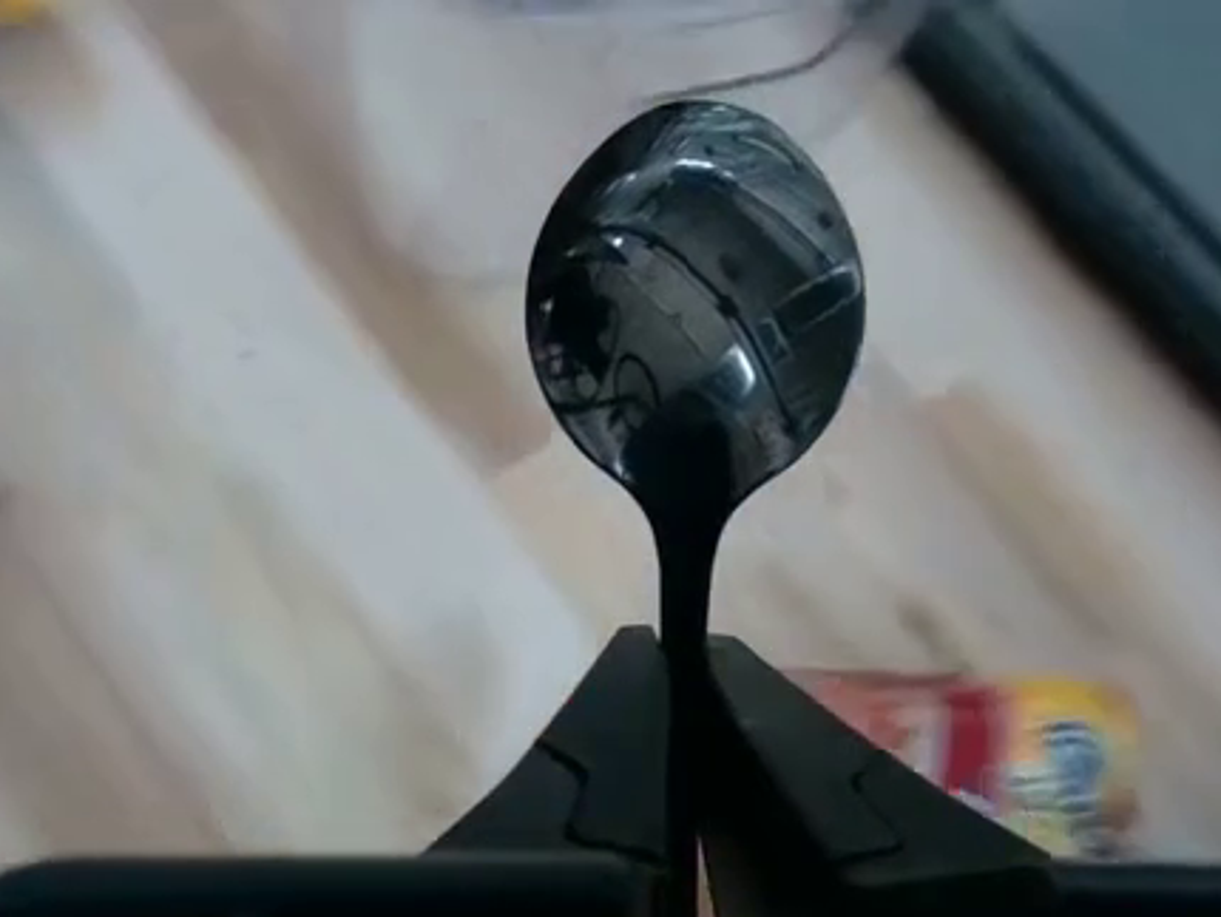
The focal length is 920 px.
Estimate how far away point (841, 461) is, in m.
0.28
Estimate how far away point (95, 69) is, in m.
0.26
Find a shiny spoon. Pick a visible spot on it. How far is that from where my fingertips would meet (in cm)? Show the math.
Where the fingertips would meet: at (686, 673), depth ≈ 10.9 cm
Shiny spoon: at (694, 273), depth ≈ 10.0 cm
Ahead = object depth - fingertip depth = 10.0 - 10.9 = -0.9 cm
Right of the fingertips ≈ 0.0 cm
Down from the fingertips ≈ -4.5 cm
Distance = √(ahead² + right² + down²) = √((-0.9)² + 0.0² + (-4.5)²) = 4.6 cm
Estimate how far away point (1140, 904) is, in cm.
3.5
